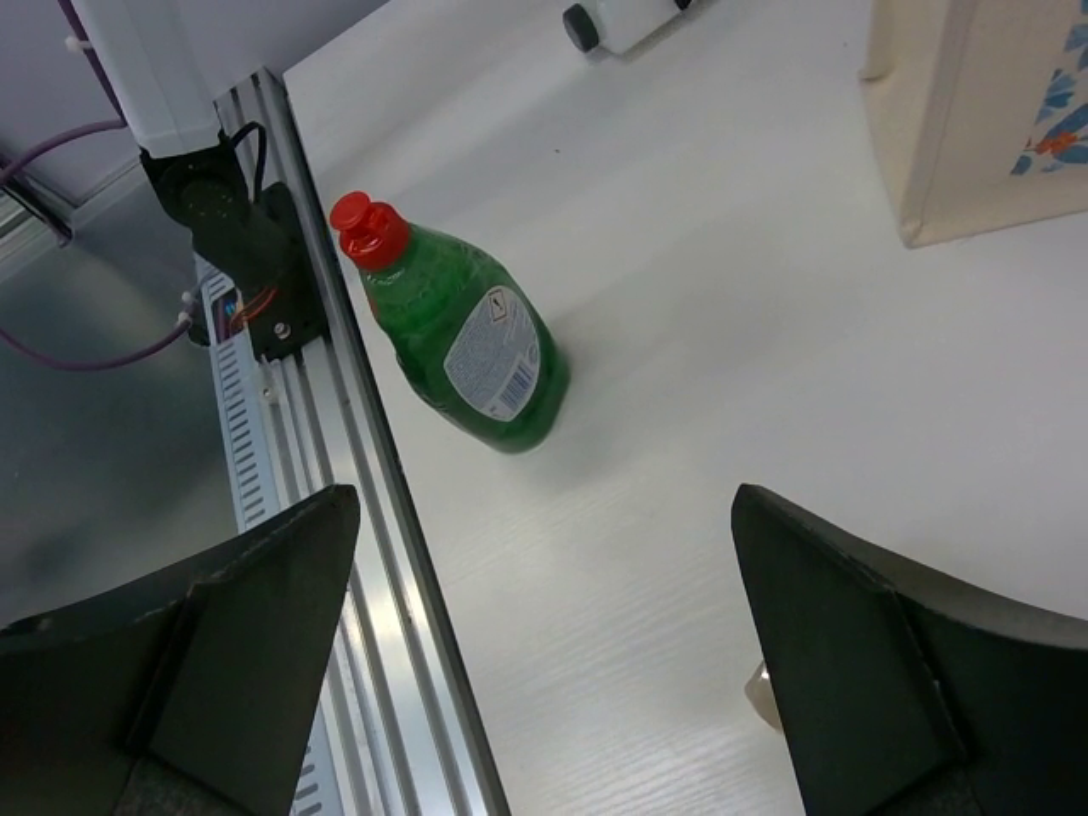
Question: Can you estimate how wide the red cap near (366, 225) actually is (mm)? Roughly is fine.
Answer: Best guess: 35 millimetres.

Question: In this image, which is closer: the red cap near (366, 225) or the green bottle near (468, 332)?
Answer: The red cap, it seems.

